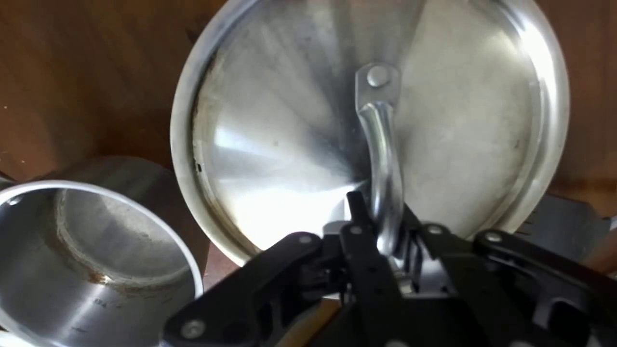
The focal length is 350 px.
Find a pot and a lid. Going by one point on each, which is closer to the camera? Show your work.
Pot: at (101, 273), depth ≈ 32.7 cm
Lid: at (271, 148), depth ≈ 17.0 cm
Depths: 17.0 < 32.7
Answer: lid
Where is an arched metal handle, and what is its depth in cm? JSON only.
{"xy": [378, 77], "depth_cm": 15.6}
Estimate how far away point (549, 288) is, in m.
0.10
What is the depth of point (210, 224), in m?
0.18
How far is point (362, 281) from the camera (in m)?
0.09
